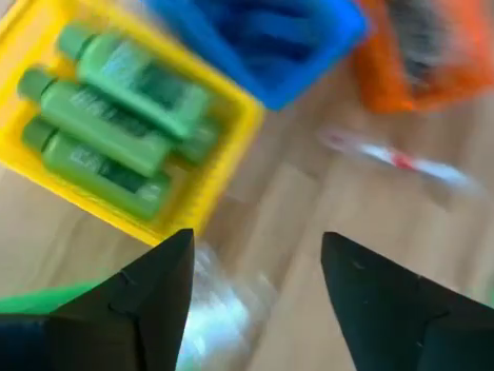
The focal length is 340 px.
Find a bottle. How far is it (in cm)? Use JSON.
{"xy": [136, 193], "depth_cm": 18.1}
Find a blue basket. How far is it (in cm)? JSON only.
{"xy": [304, 32], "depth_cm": 25.1}
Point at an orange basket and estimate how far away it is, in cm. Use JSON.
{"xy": [471, 75], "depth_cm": 25.9}
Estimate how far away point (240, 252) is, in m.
0.246
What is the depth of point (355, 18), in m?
0.224
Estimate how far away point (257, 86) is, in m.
0.202
